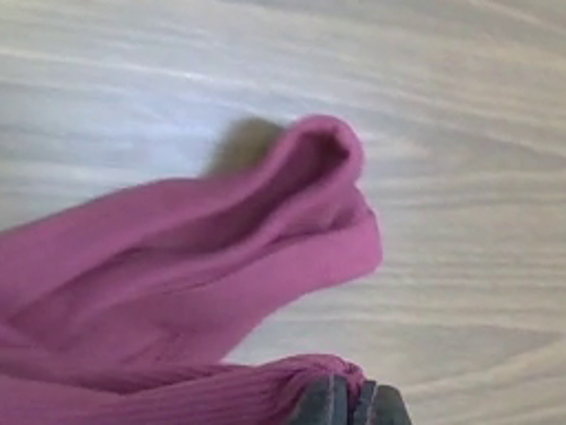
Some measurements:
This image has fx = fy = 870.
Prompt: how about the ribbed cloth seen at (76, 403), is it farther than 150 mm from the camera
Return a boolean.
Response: True

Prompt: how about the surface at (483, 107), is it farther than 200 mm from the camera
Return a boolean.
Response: True

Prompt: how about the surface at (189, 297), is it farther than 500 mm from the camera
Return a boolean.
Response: False

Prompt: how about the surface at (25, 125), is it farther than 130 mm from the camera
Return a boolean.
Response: True

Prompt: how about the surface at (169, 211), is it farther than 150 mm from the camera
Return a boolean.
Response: True

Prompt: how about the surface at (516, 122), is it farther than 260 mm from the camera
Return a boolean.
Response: True

